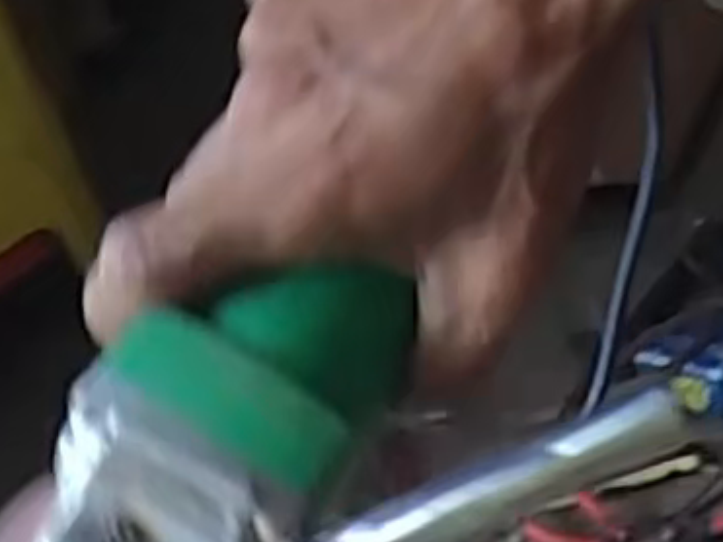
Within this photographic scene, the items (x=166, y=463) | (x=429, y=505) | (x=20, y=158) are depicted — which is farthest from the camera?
(x=20, y=158)

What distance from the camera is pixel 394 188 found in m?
0.304

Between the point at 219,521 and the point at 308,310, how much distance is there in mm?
56

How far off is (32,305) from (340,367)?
2.038ft

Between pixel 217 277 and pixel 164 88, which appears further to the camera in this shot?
pixel 164 88

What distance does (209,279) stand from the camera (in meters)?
0.309

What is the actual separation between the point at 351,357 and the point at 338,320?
0.012 m

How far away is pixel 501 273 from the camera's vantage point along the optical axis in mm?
314

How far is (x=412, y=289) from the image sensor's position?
0.327 m

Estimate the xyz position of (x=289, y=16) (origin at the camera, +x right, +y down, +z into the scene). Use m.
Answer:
(-0.018, -0.064, 0.319)

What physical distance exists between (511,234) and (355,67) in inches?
2.19

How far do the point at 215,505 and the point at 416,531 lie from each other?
15.4 cm

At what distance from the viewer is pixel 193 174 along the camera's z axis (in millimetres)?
331

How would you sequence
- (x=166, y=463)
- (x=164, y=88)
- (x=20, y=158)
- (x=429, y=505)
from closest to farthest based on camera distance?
(x=166, y=463)
(x=429, y=505)
(x=20, y=158)
(x=164, y=88)

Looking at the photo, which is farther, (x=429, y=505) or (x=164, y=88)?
(x=164, y=88)

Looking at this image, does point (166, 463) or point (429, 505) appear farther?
point (429, 505)

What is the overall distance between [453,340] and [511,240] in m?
0.032

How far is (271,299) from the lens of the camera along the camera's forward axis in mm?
316

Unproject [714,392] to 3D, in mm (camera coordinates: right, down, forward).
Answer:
(234, 80, 842)

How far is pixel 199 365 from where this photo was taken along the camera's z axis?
0.302m

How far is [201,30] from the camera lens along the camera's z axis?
1.437m

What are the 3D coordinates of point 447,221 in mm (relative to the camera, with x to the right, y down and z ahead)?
(21, -12, 313)

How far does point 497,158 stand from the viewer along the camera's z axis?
30.4 cm
